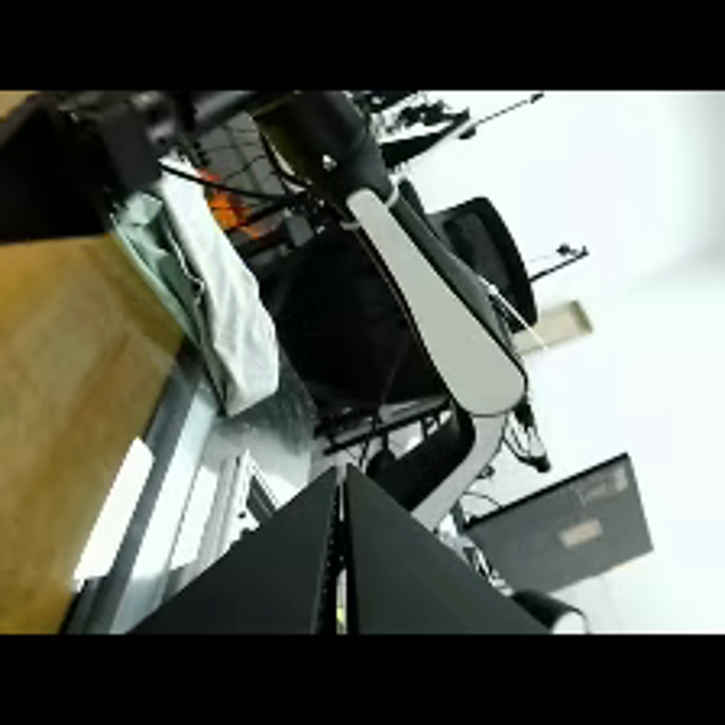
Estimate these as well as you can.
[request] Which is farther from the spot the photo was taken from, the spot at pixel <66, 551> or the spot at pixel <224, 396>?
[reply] The spot at pixel <224, 396> sits farther back.
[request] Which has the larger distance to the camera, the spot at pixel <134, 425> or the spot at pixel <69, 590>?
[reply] The spot at pixel <134, 425>.
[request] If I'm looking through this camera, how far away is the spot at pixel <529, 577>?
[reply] Depth: 186 centimetres.
